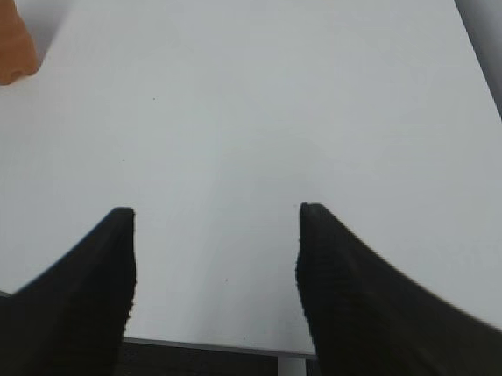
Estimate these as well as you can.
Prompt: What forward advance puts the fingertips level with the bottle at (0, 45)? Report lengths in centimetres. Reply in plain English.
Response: Projected onto the approach axis, the distance from the fingertips to the bottle at (0, 45) comes to 32.7 cm.

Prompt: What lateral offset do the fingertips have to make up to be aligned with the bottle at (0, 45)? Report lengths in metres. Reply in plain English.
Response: The sideways correction needed to align the end effector with the bottle at (0, 45) is 0.204 m to the left.

